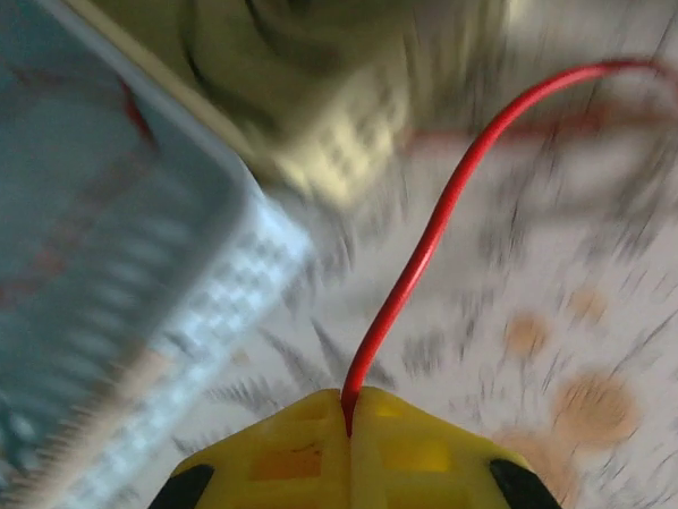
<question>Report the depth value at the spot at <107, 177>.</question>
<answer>10.5in</answer>
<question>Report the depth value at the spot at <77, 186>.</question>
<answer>10.8in</answer>
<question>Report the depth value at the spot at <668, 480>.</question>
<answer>6.4in</answer>
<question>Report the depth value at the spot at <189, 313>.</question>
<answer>5.7in</answer>
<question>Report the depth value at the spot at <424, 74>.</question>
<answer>7.1in</answer>
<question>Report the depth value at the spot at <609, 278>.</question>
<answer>7.0in</answer>
